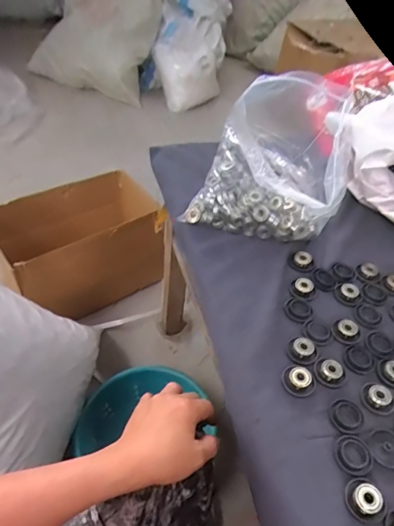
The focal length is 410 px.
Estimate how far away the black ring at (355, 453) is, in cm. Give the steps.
Edges: (353, 436), (353, 475)
True span ≈ 3.6 cm
Span in pixels = 475 - 436 = 39 px
Depth = focal length * true span / span in pixels = 410 * 3.6 / 39 = 37.8 cm
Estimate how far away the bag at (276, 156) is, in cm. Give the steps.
Edges: (193, 197), (343, 197)
True span ≈ 20.4 cm
Span in pixels = 343 - 193 = 150 px
Depth = focal length * true span / span in pixels = 410 * 20.4 / 150 = 55.8 cm
